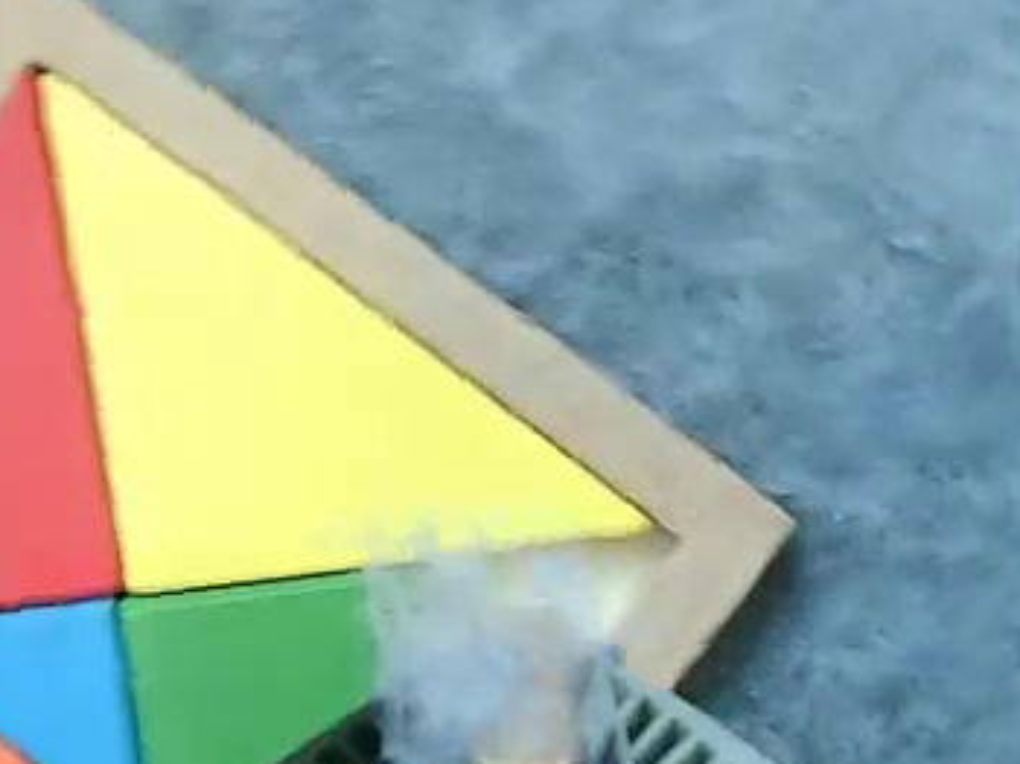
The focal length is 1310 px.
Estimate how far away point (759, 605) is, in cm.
16.9
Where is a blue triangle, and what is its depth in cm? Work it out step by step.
Pixel: (39, 672)
Opposite edges: (14, 745), (116, 621)
Size in pixels = sqrt((116 - 14)^2 + (745 - 621)^2) = 161 px
True size ≈ 2.1 cm
Distance from the camera = focal length * true size / size in pixels = 1310 * 2.1 / 161 = 17.1 cm
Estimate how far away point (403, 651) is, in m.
0.126
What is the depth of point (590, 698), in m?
0.122
